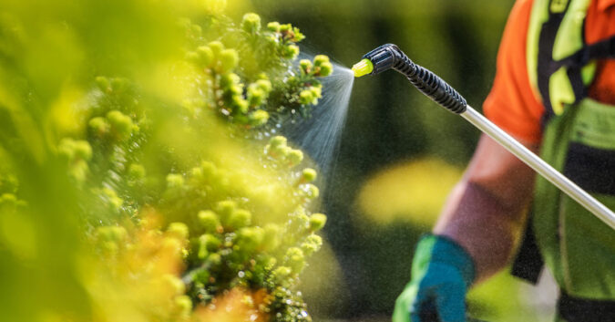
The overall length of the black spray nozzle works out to thirteen centimetres.
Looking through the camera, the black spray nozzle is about one hundred fifteen centimetres away.
